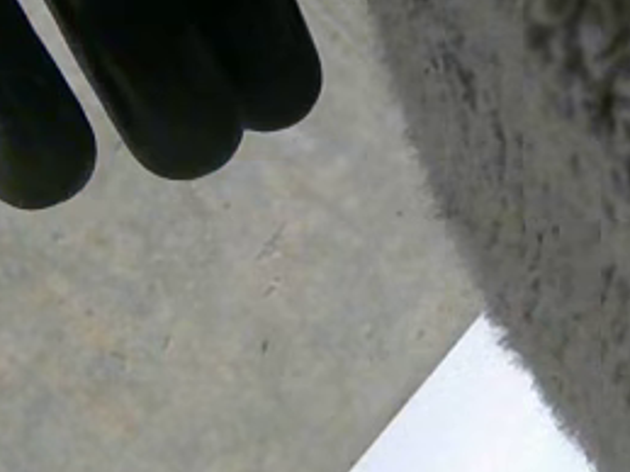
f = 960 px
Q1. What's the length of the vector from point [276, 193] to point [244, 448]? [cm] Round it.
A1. 17 cm.

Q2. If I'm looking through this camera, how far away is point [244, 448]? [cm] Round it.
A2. 65 cm.

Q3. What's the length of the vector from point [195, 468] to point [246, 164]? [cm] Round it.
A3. 21 cm.

